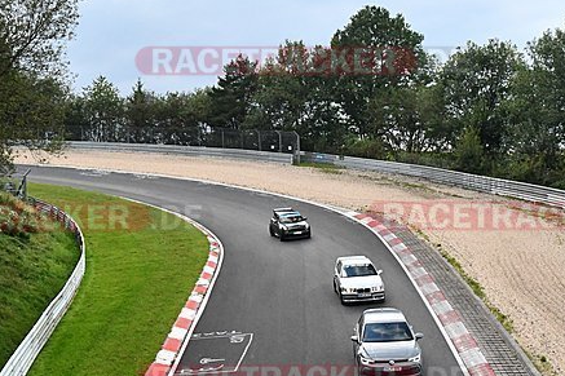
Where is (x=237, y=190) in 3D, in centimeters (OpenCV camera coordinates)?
(-294, 21, 4805)

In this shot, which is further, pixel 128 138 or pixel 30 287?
pixel 128 138

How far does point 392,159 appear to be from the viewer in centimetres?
5716

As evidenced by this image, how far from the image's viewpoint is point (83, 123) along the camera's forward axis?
74.9m

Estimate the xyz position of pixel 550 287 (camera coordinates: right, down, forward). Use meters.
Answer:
(10.02, 3.72, 26.93)

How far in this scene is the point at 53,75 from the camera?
26178mm

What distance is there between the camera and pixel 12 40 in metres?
24.2

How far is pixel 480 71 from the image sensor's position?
56.8 metres

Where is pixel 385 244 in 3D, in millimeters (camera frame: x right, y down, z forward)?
(4724, 2606, 33169)

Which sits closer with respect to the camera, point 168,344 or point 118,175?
point 168,344

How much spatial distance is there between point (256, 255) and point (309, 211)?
9081 mm

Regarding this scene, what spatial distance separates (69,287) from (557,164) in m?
31.1

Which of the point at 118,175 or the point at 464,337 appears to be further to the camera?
the point at 118,175

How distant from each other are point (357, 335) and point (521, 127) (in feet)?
106

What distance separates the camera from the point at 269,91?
68210 mm

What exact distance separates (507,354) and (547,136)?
2919cm

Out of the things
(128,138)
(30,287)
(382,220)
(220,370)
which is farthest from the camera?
(128,138)

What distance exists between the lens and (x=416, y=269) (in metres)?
29.2

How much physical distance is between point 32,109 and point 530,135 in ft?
107

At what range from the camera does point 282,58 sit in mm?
70339

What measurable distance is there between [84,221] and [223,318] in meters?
17.5

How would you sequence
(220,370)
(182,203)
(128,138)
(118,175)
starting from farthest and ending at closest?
(128,138) → (118,175) → (182,203) → (220,370)

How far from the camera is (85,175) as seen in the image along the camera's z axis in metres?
56.3
